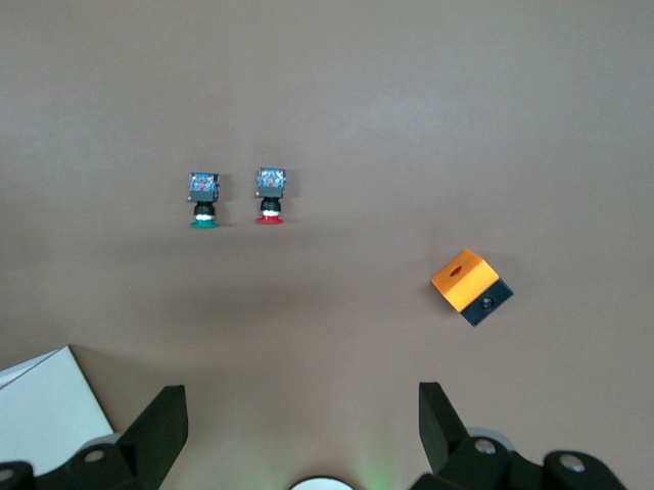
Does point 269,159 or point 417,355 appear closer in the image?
point 269,159

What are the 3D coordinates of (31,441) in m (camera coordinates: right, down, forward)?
(-0.389, 0.255, 0.512)

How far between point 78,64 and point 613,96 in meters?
0.748

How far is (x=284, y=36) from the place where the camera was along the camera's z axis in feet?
1.760

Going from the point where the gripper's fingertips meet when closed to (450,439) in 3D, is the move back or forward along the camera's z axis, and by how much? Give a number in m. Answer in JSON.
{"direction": "back", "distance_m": 0.050}

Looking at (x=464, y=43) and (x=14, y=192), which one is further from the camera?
(x=14, y=192)

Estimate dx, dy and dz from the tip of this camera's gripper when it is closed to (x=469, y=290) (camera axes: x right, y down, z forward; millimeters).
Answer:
(199, -1, 365)

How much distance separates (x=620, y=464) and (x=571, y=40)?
0.681 meters

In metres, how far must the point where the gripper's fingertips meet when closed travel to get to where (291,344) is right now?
0.479

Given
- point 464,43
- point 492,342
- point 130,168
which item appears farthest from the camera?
point 492,342

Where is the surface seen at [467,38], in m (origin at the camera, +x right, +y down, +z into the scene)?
(0.187, -0.283, 0.532)

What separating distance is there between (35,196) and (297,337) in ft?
1.482

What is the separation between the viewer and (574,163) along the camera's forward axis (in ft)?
1.847

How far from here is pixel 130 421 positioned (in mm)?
662

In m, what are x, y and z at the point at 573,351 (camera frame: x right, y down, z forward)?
(0.388, 0.167, 0.622)

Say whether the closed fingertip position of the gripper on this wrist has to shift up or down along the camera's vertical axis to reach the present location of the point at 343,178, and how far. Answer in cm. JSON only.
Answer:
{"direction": "up", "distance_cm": 15.9}

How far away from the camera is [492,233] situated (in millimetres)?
587

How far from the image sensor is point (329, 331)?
0.624 m

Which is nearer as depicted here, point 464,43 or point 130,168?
point 464,43

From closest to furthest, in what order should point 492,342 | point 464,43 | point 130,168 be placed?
point 464,43
point 130,168
point 492,342

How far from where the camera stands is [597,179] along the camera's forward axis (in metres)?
0.567

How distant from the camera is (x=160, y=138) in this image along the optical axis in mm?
569

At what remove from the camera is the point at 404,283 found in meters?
0.606

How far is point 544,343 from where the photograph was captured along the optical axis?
24.43 inches

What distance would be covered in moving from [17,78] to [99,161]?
0.508ft

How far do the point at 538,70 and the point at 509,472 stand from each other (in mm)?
584

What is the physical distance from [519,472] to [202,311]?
0.579m
